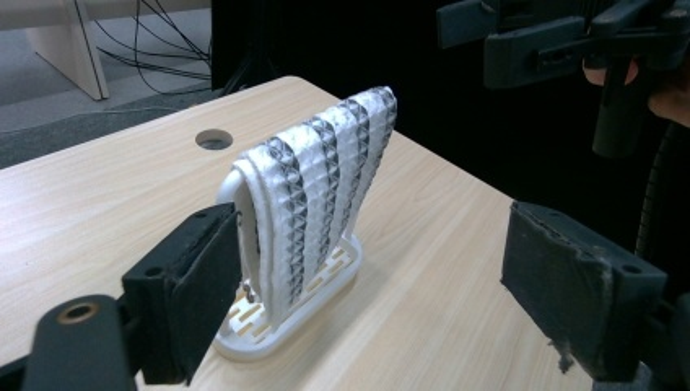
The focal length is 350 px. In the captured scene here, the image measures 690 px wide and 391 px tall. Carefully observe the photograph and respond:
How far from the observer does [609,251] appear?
0.209 feet

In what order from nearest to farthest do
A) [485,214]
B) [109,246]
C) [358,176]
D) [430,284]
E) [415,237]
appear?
1. [358,176]
2. [109,246]
3. [430,284]
4. [415,237]
5. [485,214]

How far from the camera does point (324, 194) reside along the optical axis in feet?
0.71

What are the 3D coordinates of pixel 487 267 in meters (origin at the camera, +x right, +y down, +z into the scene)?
(0.169, 0.086, 0.419)

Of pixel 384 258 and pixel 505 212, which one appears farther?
pixel 505 212

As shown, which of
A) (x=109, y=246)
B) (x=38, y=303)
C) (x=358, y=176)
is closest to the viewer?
(x=358, y=176)

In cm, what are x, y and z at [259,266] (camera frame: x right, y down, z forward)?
(-5.1, 4.2, 20.9)

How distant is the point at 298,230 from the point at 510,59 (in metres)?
0.14

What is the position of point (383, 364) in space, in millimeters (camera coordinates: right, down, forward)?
(33, 148, 310)

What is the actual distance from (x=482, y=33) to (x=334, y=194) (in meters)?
0.14

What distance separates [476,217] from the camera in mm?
482

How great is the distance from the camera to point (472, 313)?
0.37 m

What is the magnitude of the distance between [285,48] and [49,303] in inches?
52.01

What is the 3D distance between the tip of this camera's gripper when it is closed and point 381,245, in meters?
0.30

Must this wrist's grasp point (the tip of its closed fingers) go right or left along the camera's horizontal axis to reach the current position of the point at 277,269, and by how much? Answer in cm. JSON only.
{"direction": "left", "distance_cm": 4.8}

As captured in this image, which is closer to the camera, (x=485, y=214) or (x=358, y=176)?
(x=358, y=176)

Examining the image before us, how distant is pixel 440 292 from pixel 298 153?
0.858ft

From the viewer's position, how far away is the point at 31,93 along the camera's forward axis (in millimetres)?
1420

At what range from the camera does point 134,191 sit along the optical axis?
390 mm

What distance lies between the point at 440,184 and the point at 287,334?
0.32 m

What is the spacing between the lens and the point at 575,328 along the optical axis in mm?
67

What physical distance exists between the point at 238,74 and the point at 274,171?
4.618 ft

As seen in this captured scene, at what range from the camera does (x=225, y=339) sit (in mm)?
274

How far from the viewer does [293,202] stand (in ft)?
0.62

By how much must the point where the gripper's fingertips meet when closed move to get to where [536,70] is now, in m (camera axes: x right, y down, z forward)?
(0.075, -0.063, 0.043)

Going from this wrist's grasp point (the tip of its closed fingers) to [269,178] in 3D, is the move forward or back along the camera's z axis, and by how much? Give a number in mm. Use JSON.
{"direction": "forward", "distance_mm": 59}

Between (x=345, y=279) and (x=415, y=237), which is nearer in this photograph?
(x=345, y=279)
